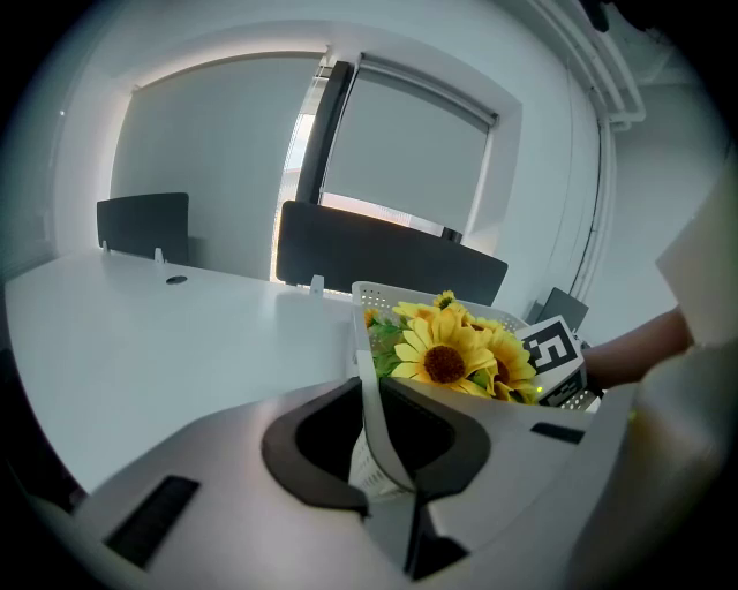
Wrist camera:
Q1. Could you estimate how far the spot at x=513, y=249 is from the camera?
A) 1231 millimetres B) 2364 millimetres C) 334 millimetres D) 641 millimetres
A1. D

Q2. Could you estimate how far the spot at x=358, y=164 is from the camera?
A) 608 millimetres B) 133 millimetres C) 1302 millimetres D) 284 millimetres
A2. A

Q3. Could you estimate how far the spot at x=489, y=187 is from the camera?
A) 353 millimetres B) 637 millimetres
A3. B

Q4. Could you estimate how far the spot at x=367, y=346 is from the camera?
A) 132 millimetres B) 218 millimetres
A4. A

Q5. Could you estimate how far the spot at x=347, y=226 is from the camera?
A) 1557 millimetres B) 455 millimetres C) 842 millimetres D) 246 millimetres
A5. B

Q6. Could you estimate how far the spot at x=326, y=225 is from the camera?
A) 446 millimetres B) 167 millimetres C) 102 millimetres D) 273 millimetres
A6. A

